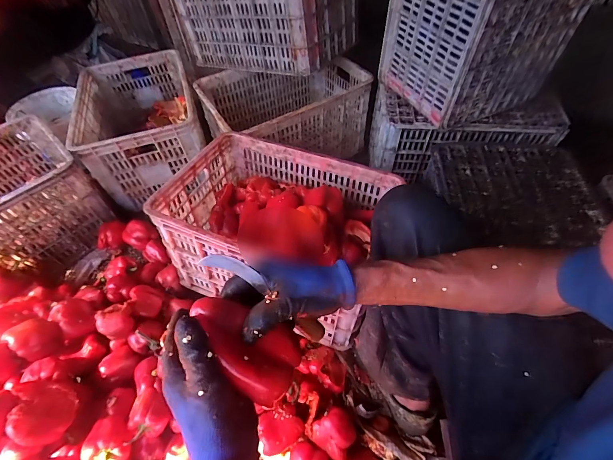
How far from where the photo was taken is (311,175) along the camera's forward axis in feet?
2.864

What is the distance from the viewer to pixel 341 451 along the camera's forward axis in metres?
0.625

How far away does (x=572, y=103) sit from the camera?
109.2 centimetres

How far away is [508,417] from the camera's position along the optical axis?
378 mm

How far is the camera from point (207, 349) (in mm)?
289

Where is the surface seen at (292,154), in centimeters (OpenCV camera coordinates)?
(-3.7, -20.0, 84.4)

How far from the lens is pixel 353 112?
1.105 metres

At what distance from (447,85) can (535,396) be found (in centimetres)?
66.5

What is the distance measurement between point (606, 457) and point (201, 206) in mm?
847

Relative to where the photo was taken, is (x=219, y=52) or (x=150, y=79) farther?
(x=150, y=79)

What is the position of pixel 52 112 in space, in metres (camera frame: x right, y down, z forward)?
(-0.985, -0.457, 1.233)

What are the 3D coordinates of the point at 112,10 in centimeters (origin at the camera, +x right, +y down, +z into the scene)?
(-115.3, -130.8, 189.3)

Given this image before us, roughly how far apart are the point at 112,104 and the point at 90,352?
1.081m

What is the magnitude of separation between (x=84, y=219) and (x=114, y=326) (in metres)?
0.444

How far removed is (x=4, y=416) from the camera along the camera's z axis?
1.835ft

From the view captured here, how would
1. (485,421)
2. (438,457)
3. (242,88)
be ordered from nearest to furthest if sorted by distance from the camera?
(485,421)
(438,457)
(242,88)

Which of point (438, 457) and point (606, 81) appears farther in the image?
point (606, 81)

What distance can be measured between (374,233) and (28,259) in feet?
3.322

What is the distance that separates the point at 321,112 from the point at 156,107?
2.399 ft

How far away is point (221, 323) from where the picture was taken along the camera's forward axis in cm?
32.9

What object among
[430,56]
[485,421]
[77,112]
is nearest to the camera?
[485,421]

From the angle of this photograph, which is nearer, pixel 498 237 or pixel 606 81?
pixel 498 237

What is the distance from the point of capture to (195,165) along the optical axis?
2.626 ft
